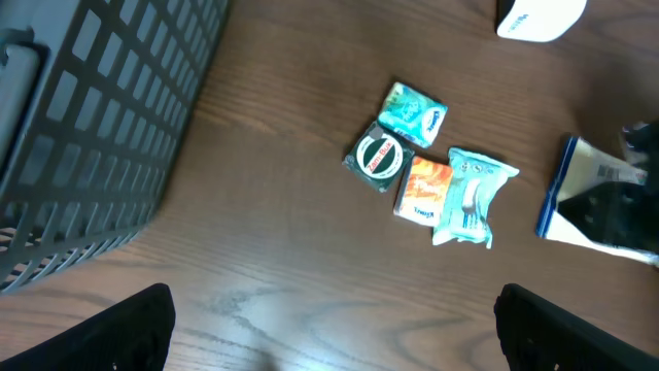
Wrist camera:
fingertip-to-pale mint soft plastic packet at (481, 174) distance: 35.9 cm.
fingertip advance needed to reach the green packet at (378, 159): 30.5 cm.
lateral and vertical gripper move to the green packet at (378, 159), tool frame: Right by 5.6 cm and down by 7.7 cm.
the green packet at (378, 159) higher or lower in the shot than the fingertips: Higher.
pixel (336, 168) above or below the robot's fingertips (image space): Above.
